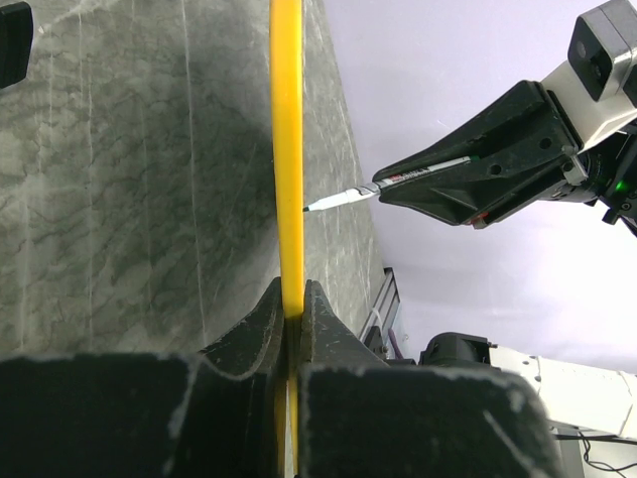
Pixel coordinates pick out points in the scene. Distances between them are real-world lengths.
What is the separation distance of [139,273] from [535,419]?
20.8 cm

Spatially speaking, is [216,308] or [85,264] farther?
[216,308]

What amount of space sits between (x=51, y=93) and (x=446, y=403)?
211 millimetres

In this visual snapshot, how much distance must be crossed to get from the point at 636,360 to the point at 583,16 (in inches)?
27.94

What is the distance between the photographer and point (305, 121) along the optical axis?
1.521 ft

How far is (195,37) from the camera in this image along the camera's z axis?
11.17 inches

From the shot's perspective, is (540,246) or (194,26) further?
(540,246)

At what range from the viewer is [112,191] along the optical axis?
0.198 m

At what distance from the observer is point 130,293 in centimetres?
19.9

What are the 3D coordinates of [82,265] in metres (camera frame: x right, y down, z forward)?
(-0.108, 0.012, 0.177)

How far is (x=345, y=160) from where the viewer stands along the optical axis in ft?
1.918

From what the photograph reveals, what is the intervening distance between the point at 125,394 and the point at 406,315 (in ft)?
2.554

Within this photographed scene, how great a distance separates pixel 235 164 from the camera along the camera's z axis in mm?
307

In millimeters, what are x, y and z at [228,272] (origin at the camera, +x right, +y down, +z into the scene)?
(-64, 24, 278)

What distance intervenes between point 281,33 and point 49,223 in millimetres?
142

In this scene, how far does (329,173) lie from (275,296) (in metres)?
0.407

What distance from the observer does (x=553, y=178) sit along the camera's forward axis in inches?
10.49

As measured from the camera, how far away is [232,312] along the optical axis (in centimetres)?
27.6

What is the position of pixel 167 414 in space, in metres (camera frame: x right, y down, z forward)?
(-0.012, 0.014, 0.032)

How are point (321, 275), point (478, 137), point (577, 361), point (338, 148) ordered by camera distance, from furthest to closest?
point (577, 361) > point (338, 148) > point (321, 275) > point (478, 137)

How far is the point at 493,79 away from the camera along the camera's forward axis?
1.996 feet

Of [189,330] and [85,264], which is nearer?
[85,264]

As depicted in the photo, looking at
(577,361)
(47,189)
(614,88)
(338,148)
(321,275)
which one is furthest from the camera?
(577,361)
